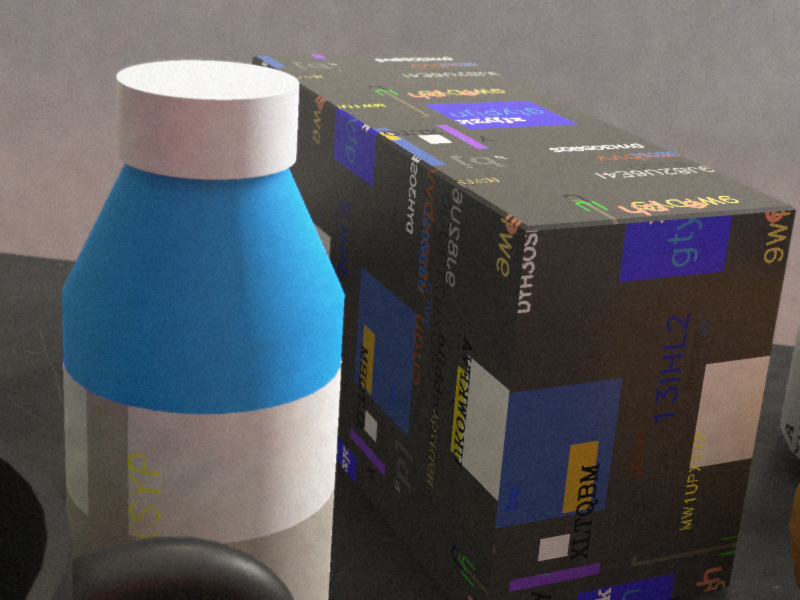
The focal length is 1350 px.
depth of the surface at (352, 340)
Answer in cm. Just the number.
34.5
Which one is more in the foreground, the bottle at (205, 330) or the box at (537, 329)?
bottle
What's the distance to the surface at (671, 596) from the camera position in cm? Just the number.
31.1
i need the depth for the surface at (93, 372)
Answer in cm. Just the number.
22.4
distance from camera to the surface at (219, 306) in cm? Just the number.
21.7
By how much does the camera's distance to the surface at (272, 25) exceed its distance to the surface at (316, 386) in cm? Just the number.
39.0
